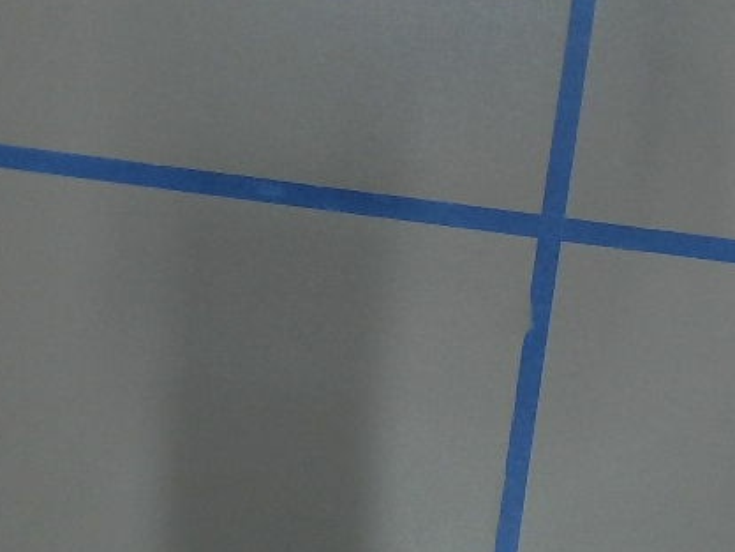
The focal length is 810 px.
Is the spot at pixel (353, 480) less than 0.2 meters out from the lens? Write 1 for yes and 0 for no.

0

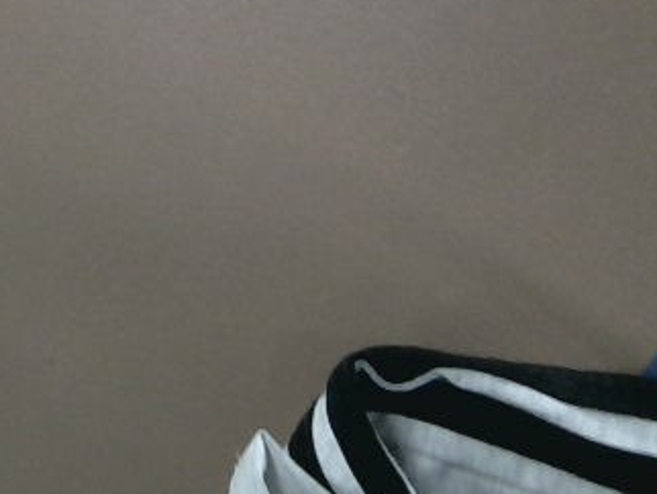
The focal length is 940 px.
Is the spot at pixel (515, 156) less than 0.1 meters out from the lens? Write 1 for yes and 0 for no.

0

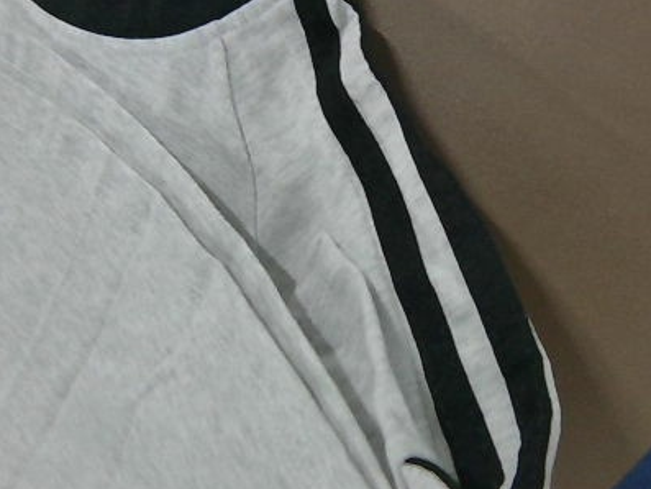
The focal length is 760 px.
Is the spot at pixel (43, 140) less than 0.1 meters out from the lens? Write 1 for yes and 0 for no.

0

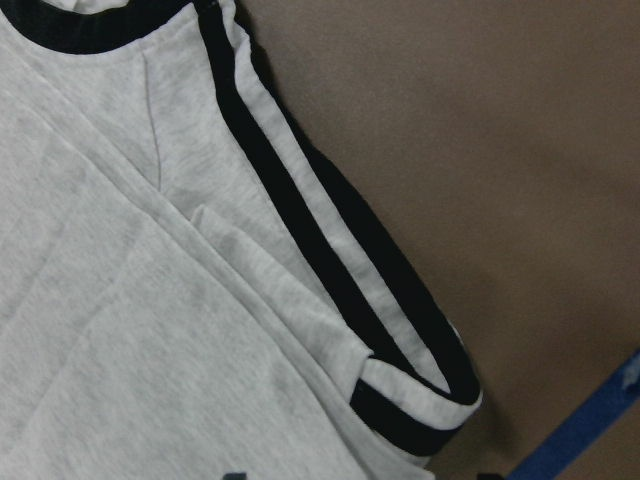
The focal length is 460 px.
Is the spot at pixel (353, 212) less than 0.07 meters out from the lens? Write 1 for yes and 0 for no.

0

